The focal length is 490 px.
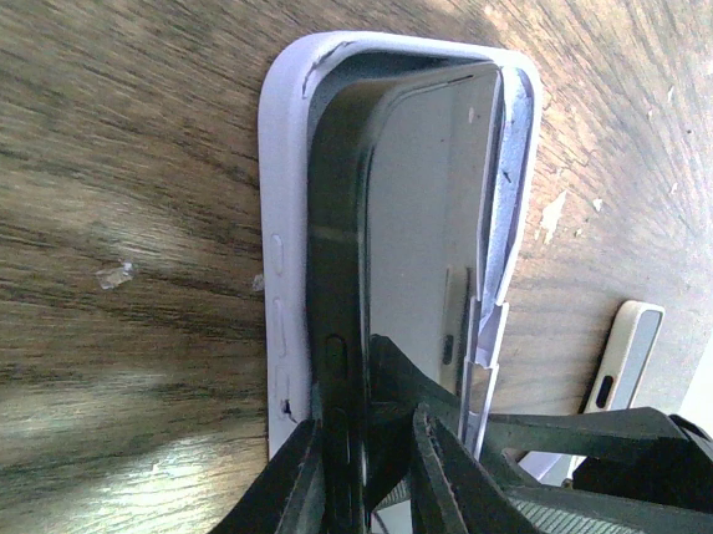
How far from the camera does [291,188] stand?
0.079 meters

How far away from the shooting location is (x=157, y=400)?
3.33 inches

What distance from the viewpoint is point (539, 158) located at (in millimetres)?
154

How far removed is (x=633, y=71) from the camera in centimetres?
18.7

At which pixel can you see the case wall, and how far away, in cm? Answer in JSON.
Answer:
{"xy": [284, 214], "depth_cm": 8.2}

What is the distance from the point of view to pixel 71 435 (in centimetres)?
7.6

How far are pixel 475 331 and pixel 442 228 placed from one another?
0.041 meters

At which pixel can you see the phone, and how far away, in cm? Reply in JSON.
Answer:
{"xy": [431, 203], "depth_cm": 11.3}

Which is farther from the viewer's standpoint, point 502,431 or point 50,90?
point 502,431

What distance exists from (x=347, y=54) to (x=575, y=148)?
0.118m

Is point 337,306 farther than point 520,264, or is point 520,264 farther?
point 520,264

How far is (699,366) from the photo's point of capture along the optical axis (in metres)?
0.652

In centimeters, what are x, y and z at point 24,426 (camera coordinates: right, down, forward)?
(-4.8, 2.3, 7.0)

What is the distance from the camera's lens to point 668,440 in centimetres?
16.6

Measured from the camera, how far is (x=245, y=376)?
0.097 meters

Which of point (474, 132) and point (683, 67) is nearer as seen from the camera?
point (474, 132)

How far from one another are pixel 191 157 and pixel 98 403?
4.1cm

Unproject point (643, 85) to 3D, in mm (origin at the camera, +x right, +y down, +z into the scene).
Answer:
(120, -76, 199)

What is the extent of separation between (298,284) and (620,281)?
0.232m
